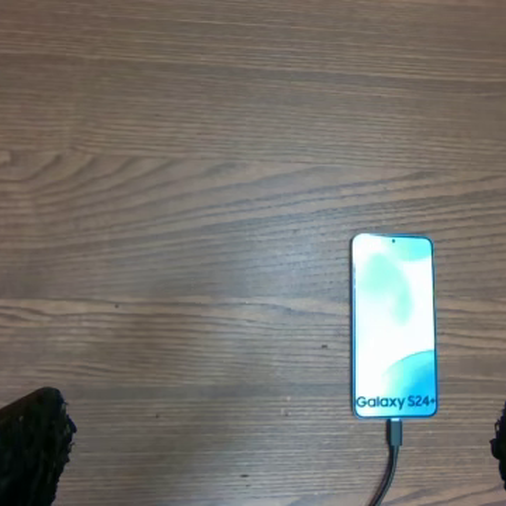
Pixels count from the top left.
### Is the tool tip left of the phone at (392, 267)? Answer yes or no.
yes

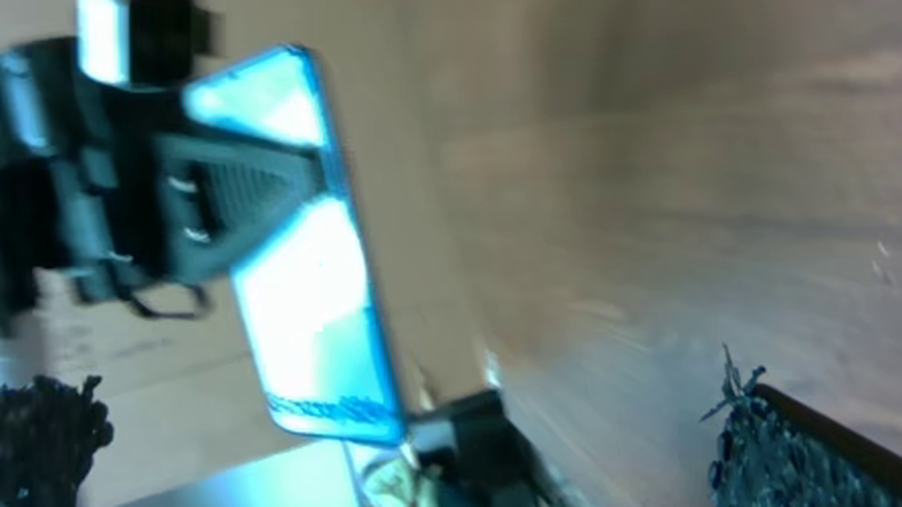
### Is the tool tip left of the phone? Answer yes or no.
no

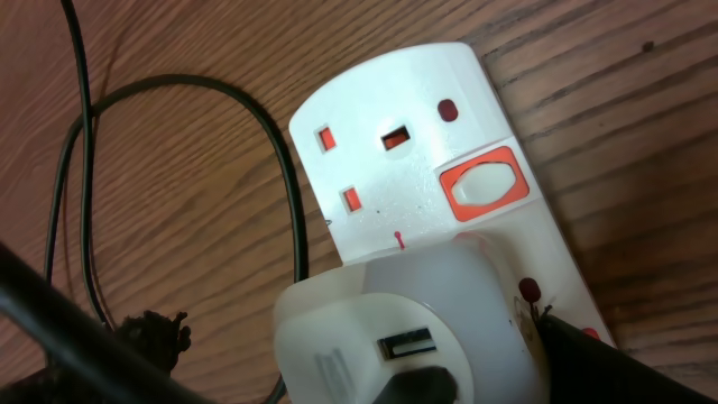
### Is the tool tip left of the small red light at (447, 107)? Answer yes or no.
yes

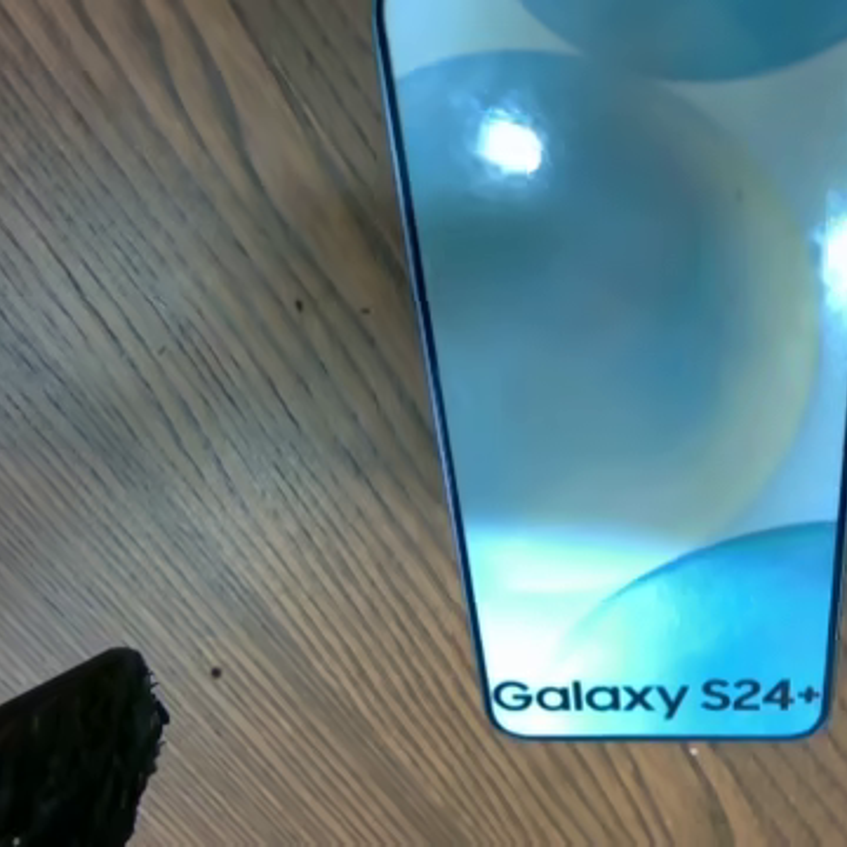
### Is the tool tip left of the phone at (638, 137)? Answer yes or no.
yes

